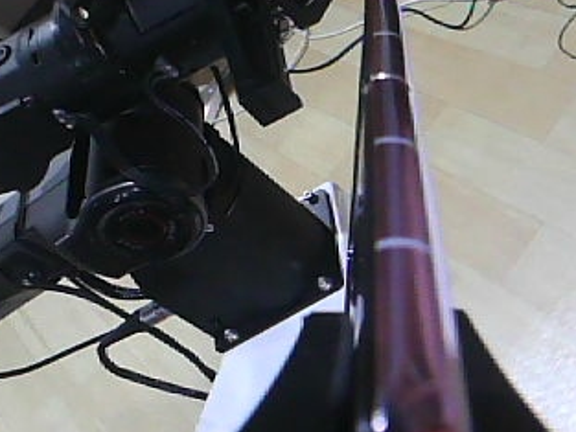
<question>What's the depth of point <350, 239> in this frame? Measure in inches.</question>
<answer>roughly 5.0 inches</answer>
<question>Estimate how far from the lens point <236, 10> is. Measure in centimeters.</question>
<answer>roughly 38.9 centimeters</answer>
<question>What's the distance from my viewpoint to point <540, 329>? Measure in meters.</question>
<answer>roughly 1.313 meters</answer>
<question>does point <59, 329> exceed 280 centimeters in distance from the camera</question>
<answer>nope</answer>
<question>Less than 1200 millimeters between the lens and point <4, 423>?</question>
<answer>nope</answer>
